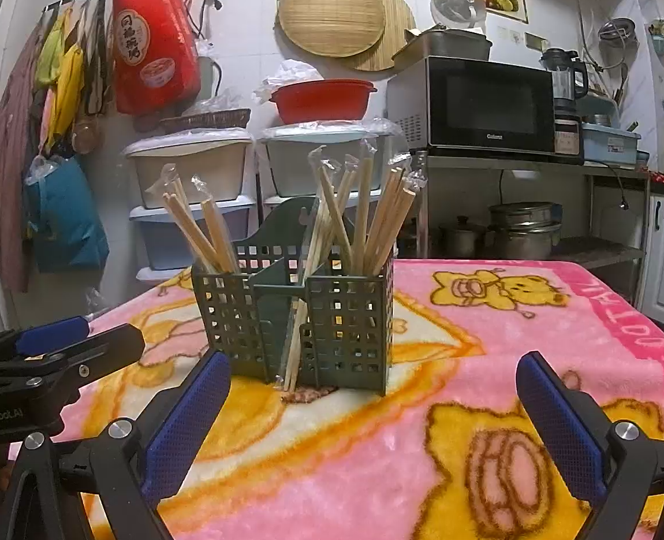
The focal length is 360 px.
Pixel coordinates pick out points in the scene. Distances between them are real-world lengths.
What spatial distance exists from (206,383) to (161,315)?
18.05 inches

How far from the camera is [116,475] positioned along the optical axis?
0.177 feet

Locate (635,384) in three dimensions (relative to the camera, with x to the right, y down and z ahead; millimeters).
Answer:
(261, 106, 213)

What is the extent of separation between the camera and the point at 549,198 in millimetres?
1387

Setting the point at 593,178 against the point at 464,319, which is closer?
the point at 464,319

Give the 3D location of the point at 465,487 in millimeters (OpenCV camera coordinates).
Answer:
(78, 136, 178)

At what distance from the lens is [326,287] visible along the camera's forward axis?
275 mm

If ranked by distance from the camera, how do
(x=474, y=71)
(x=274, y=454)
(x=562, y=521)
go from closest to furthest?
(x=562, y=521) → (x=274, y=454) → (x=474, y=71)

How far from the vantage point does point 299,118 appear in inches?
34.53

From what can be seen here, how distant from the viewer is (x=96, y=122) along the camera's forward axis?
37.09 inches

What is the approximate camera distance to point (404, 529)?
0.156 metres

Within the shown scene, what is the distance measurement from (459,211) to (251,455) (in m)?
1.262

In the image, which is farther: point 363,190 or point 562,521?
point 363,190

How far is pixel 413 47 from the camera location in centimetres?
89.1

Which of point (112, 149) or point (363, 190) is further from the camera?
point (112, 149)

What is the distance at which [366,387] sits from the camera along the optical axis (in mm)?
296

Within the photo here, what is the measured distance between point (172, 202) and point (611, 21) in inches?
85.07

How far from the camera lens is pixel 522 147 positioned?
2.768ft

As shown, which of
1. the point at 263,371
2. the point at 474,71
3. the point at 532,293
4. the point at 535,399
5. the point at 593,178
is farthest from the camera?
the point at 593,178

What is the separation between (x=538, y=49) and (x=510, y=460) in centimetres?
173.9

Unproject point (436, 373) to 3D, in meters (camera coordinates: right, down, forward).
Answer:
(0.092, 0.094, 0.298)

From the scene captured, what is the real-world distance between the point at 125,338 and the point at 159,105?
3.291 ft

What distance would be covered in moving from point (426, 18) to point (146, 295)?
1345mm
